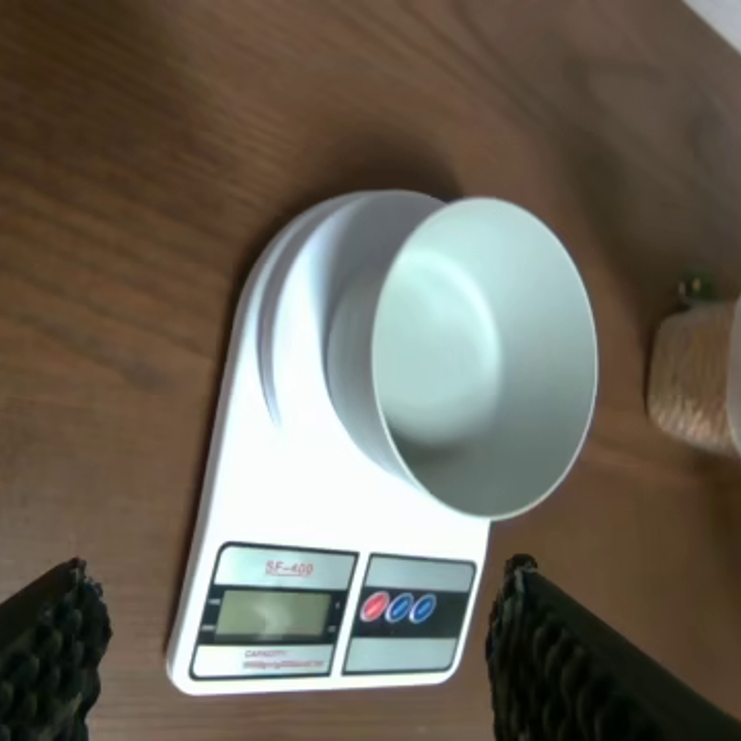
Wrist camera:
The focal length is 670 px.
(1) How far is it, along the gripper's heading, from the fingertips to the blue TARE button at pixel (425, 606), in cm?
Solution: 16.2 cm
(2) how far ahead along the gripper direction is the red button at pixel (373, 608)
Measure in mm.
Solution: 150 mm
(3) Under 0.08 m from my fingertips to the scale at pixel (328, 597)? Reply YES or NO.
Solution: NO
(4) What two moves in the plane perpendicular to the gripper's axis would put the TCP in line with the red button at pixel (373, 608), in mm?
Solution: right by 31 mm; down by 153 mm
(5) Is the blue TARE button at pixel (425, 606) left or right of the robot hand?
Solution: right
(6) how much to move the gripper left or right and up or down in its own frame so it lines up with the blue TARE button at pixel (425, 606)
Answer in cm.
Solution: right by 5.7 cm; down by 16.4 cm
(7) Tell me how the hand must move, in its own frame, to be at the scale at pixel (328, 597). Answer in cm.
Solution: right by 1.0 cm; down by 13.9 cm; forward by 14.2 cm
